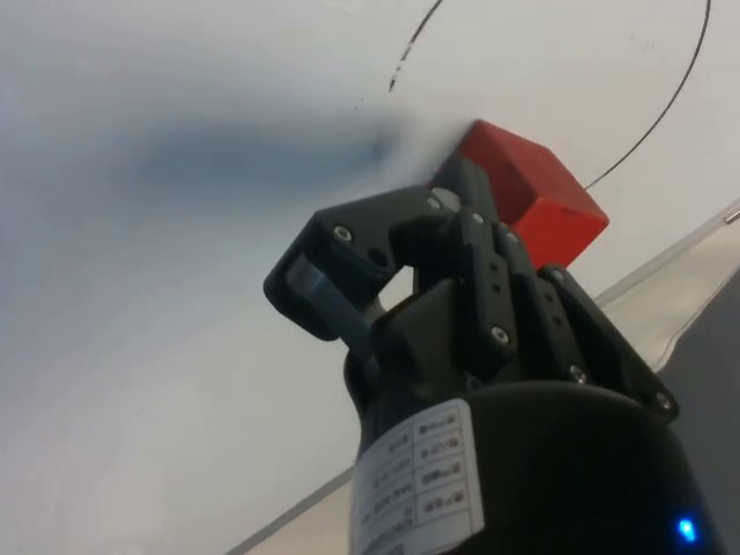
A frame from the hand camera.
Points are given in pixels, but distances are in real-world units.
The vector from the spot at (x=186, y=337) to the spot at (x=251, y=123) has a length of 11.8 cm.
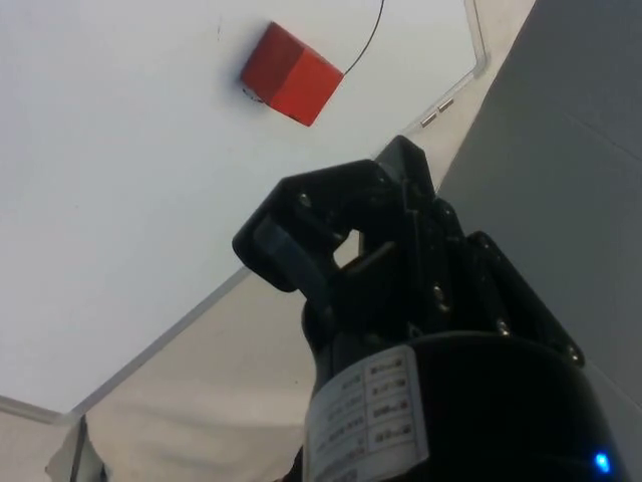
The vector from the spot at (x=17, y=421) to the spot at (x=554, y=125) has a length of 61.7 cm.
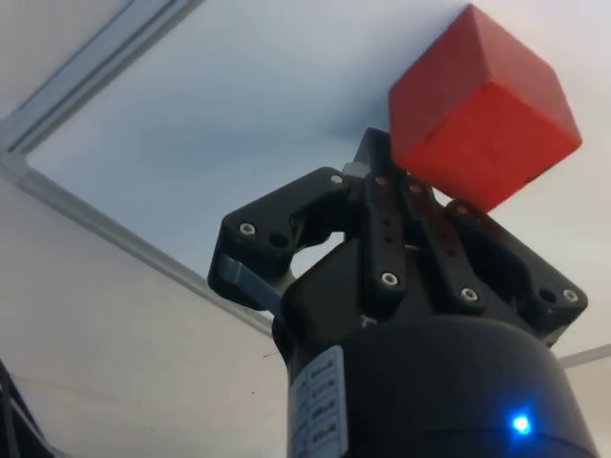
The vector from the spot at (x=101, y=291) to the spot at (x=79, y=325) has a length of 5.9 cm.
